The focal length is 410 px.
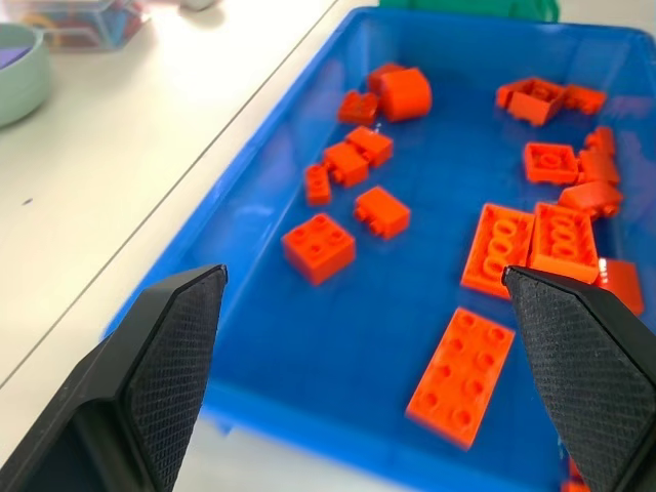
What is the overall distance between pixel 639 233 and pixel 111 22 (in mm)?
515

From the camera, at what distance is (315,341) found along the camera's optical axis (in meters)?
0.209

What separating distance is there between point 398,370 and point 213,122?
0.858 feet

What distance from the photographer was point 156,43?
0.447m

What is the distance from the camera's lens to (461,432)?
163 mm

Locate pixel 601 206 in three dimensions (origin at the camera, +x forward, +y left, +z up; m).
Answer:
(0.235, -0.162, 0.026)

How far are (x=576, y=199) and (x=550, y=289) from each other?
190 millimetres

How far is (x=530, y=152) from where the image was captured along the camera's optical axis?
27.5 cm

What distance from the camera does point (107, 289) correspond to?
24.1 centimetres

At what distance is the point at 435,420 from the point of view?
6.52 inches

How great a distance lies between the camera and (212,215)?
19.1cm

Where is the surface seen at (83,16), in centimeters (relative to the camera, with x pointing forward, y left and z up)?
(40.7, 25.6, 24.4)

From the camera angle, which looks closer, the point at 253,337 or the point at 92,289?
the point at 253,337

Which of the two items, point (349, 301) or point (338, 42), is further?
point (338, 42)

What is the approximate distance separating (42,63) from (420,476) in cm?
43.5

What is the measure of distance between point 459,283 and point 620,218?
0.106 m

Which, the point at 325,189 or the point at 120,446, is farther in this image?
the point at 325,189

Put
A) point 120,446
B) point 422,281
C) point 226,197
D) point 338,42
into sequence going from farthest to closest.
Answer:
point 338,42 → point 422,281 → point 226,197 → point 120,446

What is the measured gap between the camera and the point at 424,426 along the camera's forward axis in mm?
179

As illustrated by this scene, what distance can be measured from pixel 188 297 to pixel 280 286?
155mm

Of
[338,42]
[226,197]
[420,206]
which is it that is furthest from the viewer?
[338,42]

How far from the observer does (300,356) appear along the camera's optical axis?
20.5 centimetres

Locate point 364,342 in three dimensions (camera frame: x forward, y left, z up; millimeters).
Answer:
(207, -18, -48)
